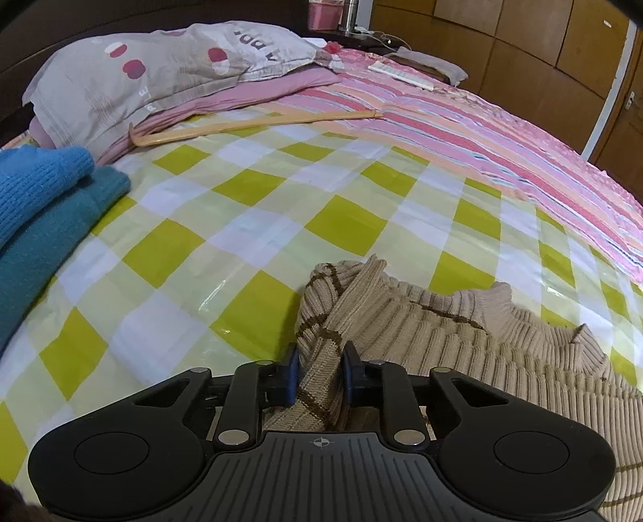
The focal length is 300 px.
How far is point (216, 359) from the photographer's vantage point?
0.170 meters

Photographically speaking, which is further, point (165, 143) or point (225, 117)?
point (225, 117)

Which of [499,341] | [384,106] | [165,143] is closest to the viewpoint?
[499,341]

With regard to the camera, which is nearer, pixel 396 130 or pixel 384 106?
pixel 396 130

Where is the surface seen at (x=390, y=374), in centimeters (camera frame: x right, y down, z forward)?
(2.0, 3.0, 8.7)

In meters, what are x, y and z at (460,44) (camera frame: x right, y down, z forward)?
(0.886, -1.507, 1.342)

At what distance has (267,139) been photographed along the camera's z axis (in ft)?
1.196

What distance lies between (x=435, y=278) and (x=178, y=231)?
0.219m

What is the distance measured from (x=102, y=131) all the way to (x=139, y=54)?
0.486 ft

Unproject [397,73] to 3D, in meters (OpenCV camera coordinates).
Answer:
(0.231, -0.641, 0.762)

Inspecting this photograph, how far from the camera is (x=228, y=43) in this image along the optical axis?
43.0 centimetres

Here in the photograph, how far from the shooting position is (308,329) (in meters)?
0.140

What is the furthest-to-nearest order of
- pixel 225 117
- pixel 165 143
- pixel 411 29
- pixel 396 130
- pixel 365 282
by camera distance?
pixel 411 29 > pixel 396 130 > pixel 225 117 > pixel 165 143 > pixel 365 282

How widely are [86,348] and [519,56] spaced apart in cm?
224.8

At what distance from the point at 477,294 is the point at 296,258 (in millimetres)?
137

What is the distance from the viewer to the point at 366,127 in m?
0.454

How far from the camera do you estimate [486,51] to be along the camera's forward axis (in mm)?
1279

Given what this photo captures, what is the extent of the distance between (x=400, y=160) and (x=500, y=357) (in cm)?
28.6

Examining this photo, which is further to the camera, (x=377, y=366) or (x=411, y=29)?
(x=411, y=29)

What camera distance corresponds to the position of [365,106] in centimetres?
53.3

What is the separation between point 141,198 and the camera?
0.259 m

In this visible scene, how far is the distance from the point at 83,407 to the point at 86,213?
0.590 ft

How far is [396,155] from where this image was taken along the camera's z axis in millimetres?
375
